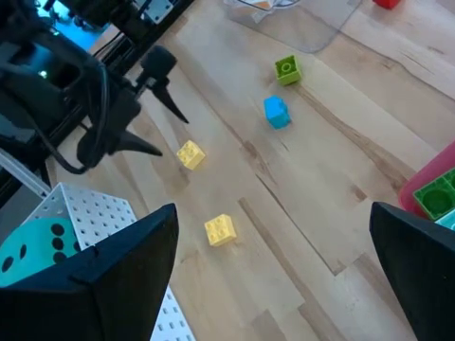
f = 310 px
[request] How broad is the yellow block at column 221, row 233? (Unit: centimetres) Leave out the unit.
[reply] 3.5
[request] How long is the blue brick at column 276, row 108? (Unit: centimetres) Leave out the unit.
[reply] 4.5
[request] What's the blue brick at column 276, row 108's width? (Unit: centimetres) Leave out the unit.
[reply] 3.0
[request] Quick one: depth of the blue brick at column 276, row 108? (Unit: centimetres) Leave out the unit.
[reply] 40.9
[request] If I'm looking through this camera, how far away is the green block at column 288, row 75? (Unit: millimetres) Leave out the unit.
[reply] 429
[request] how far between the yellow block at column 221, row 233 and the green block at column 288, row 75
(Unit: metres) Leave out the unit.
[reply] 0.235
